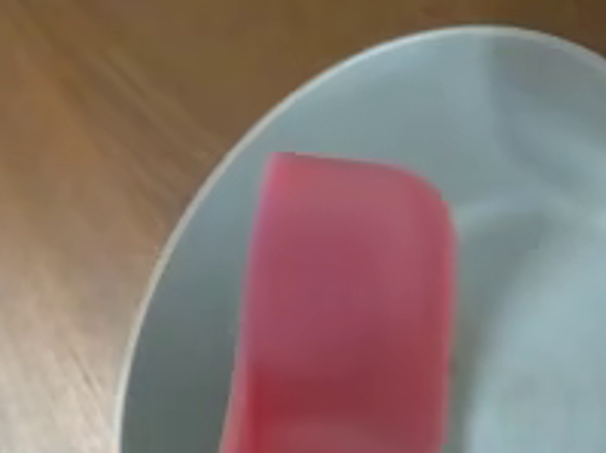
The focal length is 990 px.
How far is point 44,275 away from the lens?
399 mm

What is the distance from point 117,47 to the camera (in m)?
0.430

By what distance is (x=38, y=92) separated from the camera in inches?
18.23

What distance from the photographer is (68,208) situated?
15.95 inches

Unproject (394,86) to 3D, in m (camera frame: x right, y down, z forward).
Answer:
(0.017, -0.027, 0.190)

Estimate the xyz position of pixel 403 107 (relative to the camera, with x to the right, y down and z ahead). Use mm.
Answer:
(19, -23, 194)

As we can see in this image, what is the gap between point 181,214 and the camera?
0.354 m

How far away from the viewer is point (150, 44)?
411 millimetres

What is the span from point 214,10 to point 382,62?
21.5cm

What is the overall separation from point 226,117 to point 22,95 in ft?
0.522

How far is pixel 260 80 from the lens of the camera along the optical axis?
35.2 cm

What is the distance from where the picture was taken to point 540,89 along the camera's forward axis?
17.3 cm

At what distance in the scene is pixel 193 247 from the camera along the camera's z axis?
207 millimetres

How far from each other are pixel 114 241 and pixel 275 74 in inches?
3.55

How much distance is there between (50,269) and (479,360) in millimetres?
243

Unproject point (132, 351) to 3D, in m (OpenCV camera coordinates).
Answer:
(-0.035, 0.026, 0.201)

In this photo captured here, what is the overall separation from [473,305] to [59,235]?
0.240 metres
